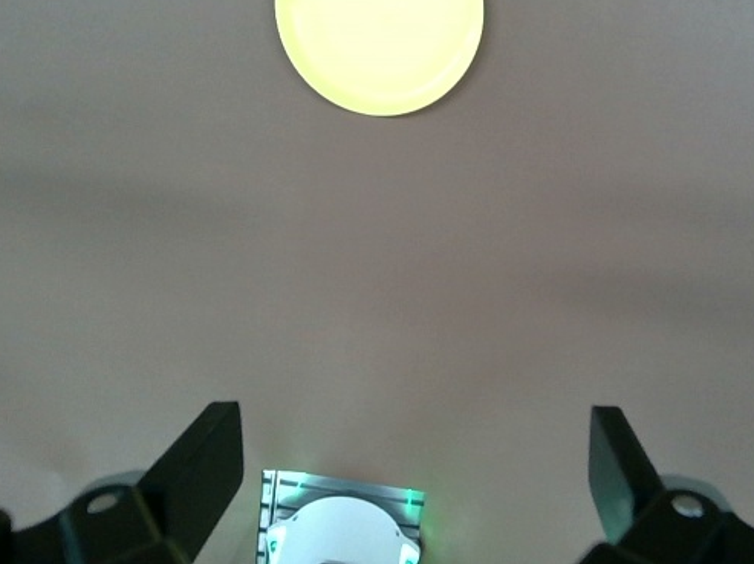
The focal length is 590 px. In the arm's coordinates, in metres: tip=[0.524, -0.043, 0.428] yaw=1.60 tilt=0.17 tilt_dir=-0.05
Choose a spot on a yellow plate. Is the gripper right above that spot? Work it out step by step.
Yellow plate: pixel (380, 6)
Spot straight below the gripper: (451, 141)
Offset right in the image ≈ -0.062 m
Offset up in the image ≈ 0.126 m
Image right, in the arm's axes = (cos(yaw), sin(yaw)) = (cos(1.60), sin(1.60)) = (-0.029, 1.000)
Image up, in the arm's axes = (-sin(yaw), cos(yaw)) = (-1.000, -0.029)
Move = offset right * image right + offset up * image up = -0.062 * (-0.029, 1.000) + 0.126 * (-1.000, -0.029) = (-0.124, -0.066) m
Goal = tip + move = (0.524, -0.043) + (-0.124, -0.066) = (0.400, -0.109) m
Length of the move = sqrt((-0.124)^2 + (-0.066)^2) = 0.140 m
Lined up (within 0.02 m)? 0.140 >= 0.02, so no
